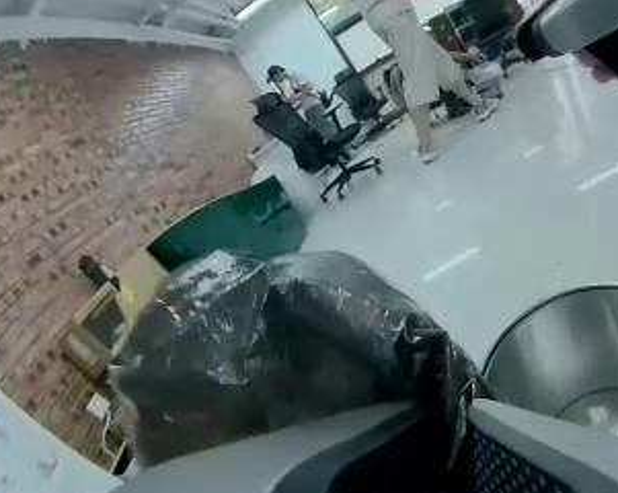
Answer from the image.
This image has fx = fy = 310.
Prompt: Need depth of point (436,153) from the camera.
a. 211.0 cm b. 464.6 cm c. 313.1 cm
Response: a. 211.0 cm

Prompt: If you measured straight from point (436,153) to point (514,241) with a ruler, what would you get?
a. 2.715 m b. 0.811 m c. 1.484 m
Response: c. 1.484 m

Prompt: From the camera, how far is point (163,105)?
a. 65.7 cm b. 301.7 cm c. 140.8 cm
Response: b. 301.7 cm

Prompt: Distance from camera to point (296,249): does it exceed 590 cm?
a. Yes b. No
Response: b. No

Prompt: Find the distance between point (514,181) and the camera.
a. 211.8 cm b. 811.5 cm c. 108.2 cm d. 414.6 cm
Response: c. 108.2 cm

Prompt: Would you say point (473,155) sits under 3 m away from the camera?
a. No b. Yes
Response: b. Yes

